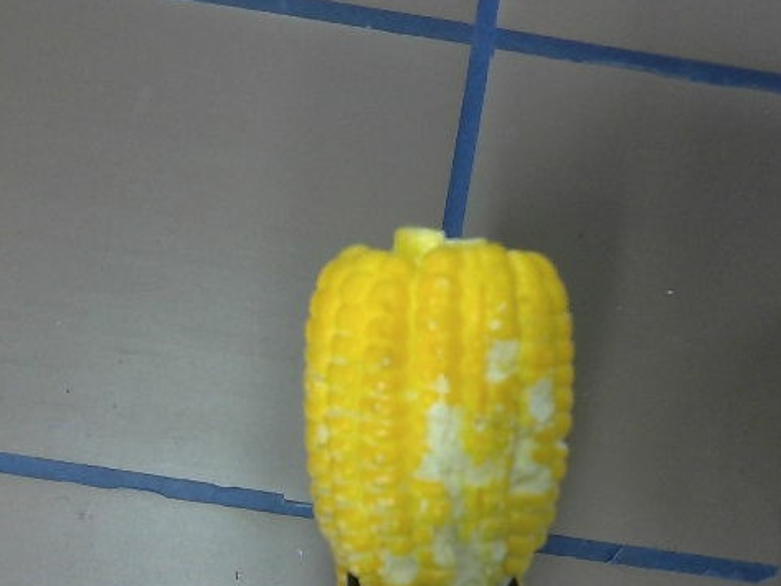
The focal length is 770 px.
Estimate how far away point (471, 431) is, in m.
0.127
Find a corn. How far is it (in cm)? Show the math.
Location: (440, 352)
Edge pixels: (312, 482), (558, 482)
Span in the image = 558 − 312 = 246 px
Real span ≈ 4.4 cm
Depth = focal length × real span / span in the image = 770 × 4.4 / 246 = 13.8 cm
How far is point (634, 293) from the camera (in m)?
0.372
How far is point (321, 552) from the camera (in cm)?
37.7
